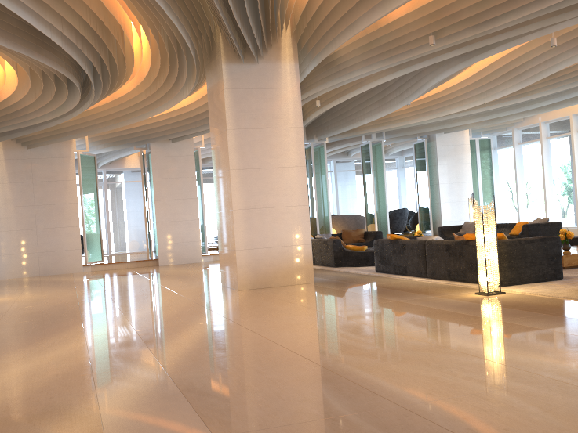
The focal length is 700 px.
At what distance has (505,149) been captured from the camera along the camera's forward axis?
23.6 m

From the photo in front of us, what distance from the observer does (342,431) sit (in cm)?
329

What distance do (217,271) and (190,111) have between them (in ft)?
13.6

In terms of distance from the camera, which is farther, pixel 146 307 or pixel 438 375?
pixel 146 307

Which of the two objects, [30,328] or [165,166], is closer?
[30,328]

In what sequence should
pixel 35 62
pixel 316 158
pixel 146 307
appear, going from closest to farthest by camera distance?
pixel 146 307
pixel 35 62
pixel 316 158

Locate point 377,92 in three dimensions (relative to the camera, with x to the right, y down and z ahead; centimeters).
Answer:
(205, -289, 1616)

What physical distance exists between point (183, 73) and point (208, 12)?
99.6 inches

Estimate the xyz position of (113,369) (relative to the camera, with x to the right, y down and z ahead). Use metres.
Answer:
(-1.32, 1.15, 5.19)

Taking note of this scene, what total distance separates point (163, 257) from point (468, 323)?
1472cm

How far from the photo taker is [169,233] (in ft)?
65.5

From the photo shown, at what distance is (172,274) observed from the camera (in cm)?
1580

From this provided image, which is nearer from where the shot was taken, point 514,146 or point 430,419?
point 430,419

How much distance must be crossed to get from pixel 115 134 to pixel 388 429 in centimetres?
1756

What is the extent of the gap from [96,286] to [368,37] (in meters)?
7.03

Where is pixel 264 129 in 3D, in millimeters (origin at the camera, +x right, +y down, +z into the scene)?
(-381, -1364, 10932)

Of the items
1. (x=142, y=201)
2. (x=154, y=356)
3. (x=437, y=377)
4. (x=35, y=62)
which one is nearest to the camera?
(x=437, y=377)

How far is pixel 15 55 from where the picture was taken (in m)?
10.4

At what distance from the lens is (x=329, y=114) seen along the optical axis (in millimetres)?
19556

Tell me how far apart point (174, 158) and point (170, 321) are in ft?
42.1

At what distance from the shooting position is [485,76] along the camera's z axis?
50.8ft

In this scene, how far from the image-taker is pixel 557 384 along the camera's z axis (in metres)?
3.87

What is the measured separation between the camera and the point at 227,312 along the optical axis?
8.20 metres
